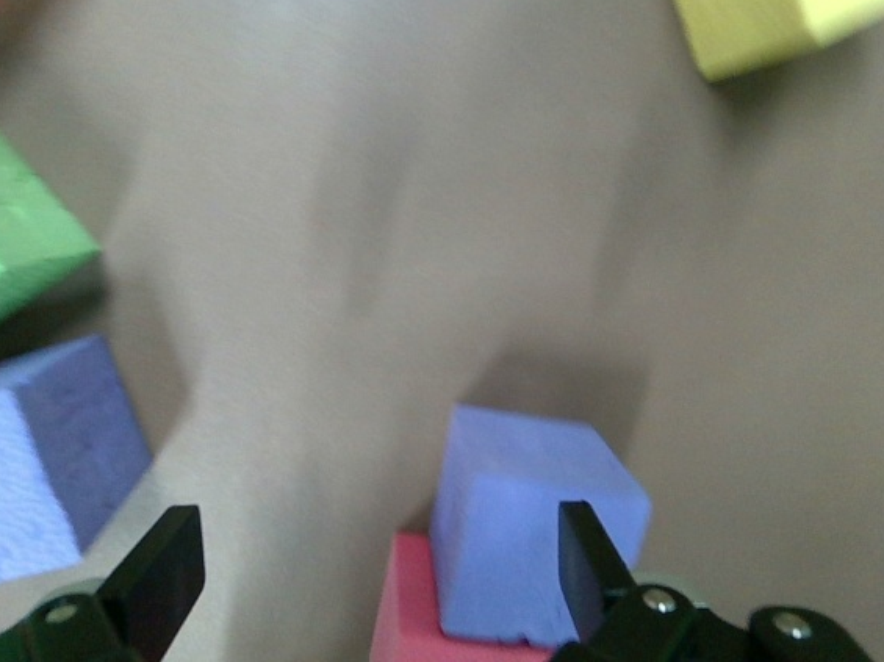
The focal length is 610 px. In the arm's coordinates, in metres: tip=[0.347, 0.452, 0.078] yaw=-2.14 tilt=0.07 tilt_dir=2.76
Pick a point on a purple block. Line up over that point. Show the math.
Purple block: at (513, 465)
Where the gripper would land: (389, 399)
Error right in the image: about 0.041 m
Error up in the image: about -0.003 m
Image right, in the arm's axes = (cos(yaw), sin(yaw)) = (cos(-2.14), sin(-2.14)) = (-0.539, -0.842)
Image up, in the arm's axes = (-sin(yaw), cos(yaw)) = (0.842, -0.539)
Move = error right * image right + error up * image up = 0.041 * (-0.539, -0.842) + (-0.003) * (0.842, -0.539) = (-0.025, -0.033) m
Goal = tip + move = (0.347, 0.452) + (-0.025, -0.033) = (0.322, 0.419) m
Length of the move = sqrt((-0.025)^2 + (-0.033)^2) = 0.041 m
Lined up before moving (within 0.02 m)? 0.041 >= 0.02, so no
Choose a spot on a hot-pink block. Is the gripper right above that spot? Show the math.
Hot-pink block: at (409, 634)
Where the gripper would land: (389, 399)
Error right in the image: about 0.007 m
Error up in the image: about -0.051 m
Image right, in the arm's axes = (cos(yaw), sin(yaw)) = (cos(-2.14), sin(-2.14)) = (-0.539, -0.842)
Image up, in the arm's axes = (-sin(yaw), cos(yaw)) = (0.842, -0.539)
Move = error right * image right + error up * image up = 0.007 * (-0.539, -0.842) + (-0.051) * (0.842, -0.539) = (-0.047, 0.022) m
Goal = tip + move = (0.347, 0.452) + (-0.047, 0.022) = (0.300, 0.474) m
Length of the move = sqrt((-0.047)^2 + 0.022^2) = 0.052 m
Lined up (within 0.02 m)? 0.052 >= 0.02, so no
